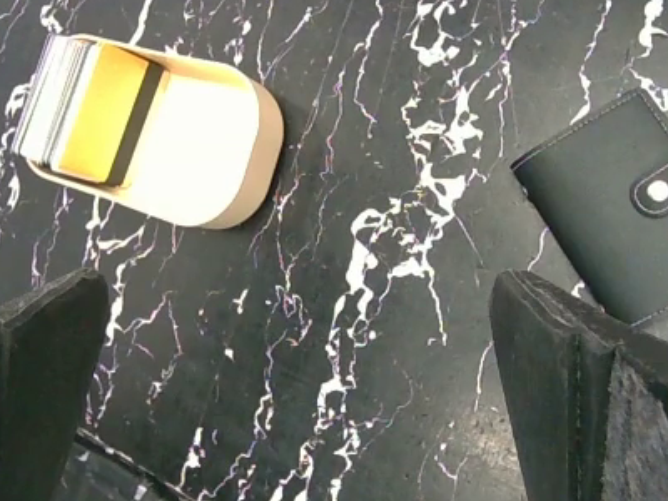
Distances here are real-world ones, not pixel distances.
### How distant is the point at (404, 258) from the point at (652, 274)? Round it.
Around 13 centimetres.

### How much extra depth does the point at (593, 244) have over the point at (528, 406)? Round it.
21 centimetres, approximately.

### the depth at the point at (652, 274)? Round it.
Maybe 32 centimetres.

### Which is farther from the spot the photo was taken from, the point at (575, 79) or the point at (236, 389)?
The point at (236, 389) is further away.

